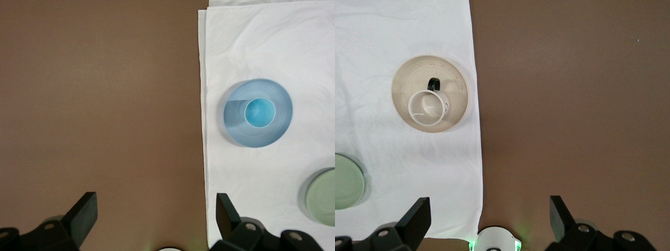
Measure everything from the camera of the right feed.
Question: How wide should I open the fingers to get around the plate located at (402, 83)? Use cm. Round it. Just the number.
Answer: 22

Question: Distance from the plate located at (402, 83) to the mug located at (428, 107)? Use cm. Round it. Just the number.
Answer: 10

